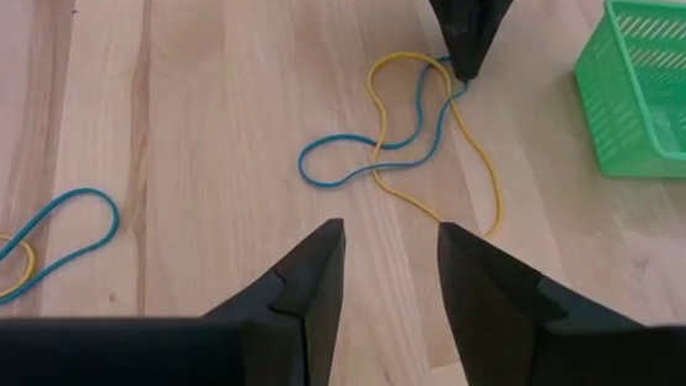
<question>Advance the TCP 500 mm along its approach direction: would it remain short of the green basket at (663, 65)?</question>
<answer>Nope</answer>
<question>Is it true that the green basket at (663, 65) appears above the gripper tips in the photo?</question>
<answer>Yep.</answer>
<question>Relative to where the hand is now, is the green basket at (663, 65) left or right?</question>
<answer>Right, as far as I can tell.</answer>
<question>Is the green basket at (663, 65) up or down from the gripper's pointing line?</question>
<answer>Move the gripper up.</answer>
